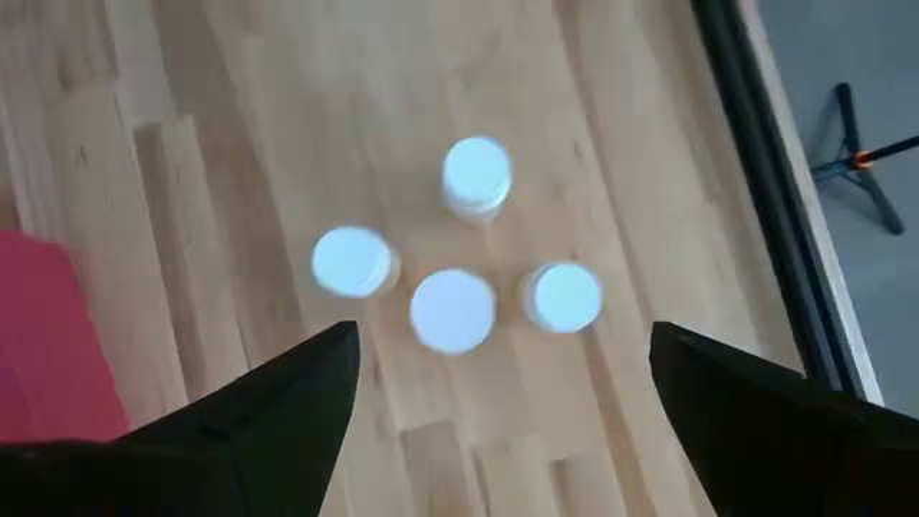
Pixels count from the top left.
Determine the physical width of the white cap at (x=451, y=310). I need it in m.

0.045 m

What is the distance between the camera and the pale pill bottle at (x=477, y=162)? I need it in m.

0.249 m

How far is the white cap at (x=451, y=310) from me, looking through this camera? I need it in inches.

9.7 in

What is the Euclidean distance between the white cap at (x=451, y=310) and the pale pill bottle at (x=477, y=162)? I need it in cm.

8.0 cm

